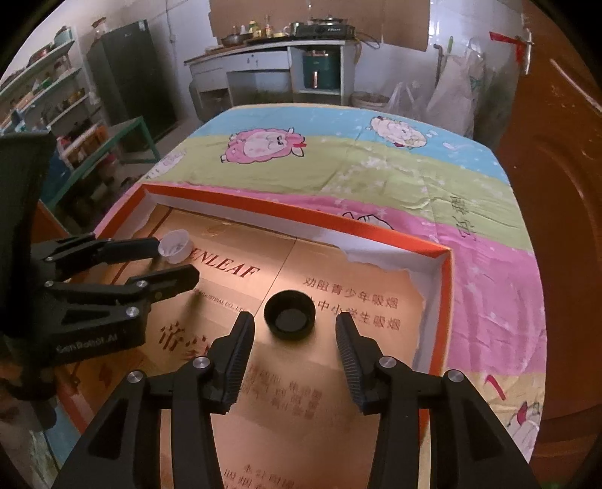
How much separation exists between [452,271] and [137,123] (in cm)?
161.3

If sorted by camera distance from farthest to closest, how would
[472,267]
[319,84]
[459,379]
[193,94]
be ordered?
[193,94]
[319,84]
[472,267]
[459,379]

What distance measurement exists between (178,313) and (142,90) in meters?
2.700

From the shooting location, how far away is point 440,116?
2.762ft

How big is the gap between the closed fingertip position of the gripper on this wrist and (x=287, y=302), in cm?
1.6

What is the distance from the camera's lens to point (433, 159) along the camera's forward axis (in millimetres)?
246

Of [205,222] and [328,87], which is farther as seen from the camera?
[328,87]

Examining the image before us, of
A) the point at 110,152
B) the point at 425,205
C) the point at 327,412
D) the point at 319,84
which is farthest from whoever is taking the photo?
the point at 110,152

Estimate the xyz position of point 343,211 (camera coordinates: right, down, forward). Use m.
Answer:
(0.040, -0.040, 0.198)

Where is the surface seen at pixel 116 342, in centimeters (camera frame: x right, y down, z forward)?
(-8.5, 4.0, 7.9)

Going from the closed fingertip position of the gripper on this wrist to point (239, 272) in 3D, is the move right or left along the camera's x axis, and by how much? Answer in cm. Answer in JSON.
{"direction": "left", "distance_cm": 4.3}

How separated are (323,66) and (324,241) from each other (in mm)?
1507

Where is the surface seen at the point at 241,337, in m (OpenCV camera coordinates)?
(-0.024, 0.035, 0.096)

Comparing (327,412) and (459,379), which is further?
(327,412)

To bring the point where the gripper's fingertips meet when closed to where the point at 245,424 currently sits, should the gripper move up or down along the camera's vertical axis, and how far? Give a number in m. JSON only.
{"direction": "down", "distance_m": 0.060}

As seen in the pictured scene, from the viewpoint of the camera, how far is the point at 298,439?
101 mm

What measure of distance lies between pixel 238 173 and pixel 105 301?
7.94 inches

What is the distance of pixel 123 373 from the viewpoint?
0.125 m

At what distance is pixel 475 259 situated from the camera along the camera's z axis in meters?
0.160

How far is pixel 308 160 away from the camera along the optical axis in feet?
0.823

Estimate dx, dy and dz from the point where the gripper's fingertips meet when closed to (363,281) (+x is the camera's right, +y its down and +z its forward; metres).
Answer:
(0.044, -0.020, 0.025)

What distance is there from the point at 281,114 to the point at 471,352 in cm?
42.2

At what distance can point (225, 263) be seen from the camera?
173 mm

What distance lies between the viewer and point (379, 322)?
13.4 cm

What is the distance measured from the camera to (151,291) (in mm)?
116

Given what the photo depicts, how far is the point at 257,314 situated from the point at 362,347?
0.079m

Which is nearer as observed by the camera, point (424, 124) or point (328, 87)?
point (424, 124)
